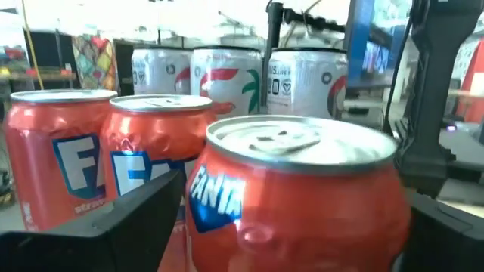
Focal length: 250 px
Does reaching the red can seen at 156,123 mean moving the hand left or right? left
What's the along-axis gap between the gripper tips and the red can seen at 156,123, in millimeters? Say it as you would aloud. seven millimetres
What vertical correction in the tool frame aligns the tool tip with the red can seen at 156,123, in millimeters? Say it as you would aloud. up: twenty-five millimetres
